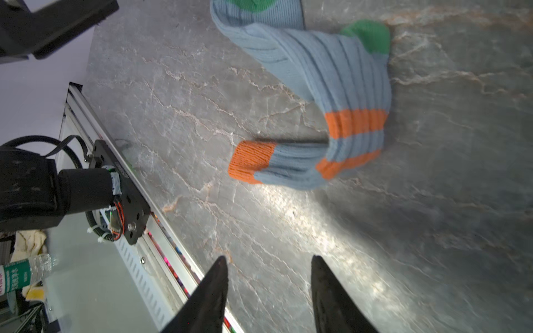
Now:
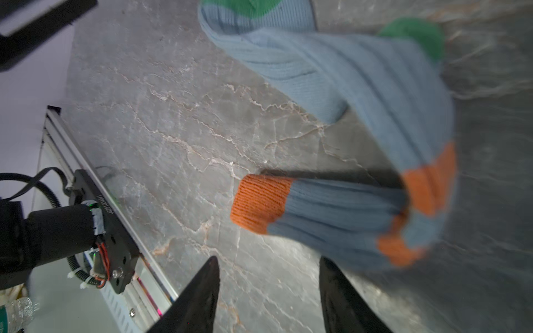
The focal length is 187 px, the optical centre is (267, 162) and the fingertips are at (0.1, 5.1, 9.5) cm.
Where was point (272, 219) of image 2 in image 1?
[258, 169]
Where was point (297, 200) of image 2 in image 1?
[278, 157]
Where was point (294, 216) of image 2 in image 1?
[275, 167]
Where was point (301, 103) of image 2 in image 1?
[286, 83]
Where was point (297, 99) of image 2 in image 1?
[283, 80]
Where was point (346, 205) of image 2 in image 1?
[309, 156]
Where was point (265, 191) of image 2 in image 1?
[255, 151]
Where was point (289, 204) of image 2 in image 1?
[272, 160]
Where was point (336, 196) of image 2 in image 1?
[305, 151]
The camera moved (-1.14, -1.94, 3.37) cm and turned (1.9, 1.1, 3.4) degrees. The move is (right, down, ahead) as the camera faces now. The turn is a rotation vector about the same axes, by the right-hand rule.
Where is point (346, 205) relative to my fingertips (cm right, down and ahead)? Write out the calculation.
Same point in image 1: (309, 156)
Lens distortion: small, but non-square pixels can throw off triangulation
Depth by eye ≈ 10.5 cm
Right of the camera = (x − centre x) × depth / focal length = (346 − 267) × 10.5 / 187 = 4.4 cm
Down from the camera = (y − centre y) × depth / focal length = (205 − 162) × 10.5 / 187 = 2.4 cm
From the fingertips = (right, down, depth) − fingertips = (4.4, 2.4, 10.5) − (0.1, 5.1, 9.5) = (4.3, -2.7, 1.0) cm
Would the fingertips close on that exact spot? no
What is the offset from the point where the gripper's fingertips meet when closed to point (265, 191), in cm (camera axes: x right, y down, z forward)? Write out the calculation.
Same point in image 1: (255, 151)
Lens distortion: small, but non-square pixels can throw off triangulation
Depth by eye ≈ 12.6 cm
Right of the camera ≈ -0.1 cm
Down from the camera ≈ 1.8 cm
From the fingertips = (right, down, depth) − fingertips = (-0.1, 1.8, 12.6) − (0.1, 5.1, 9.5) = (-0.2, -3.3, 3.1) cm
Would the fingertips close on that exact spot? no
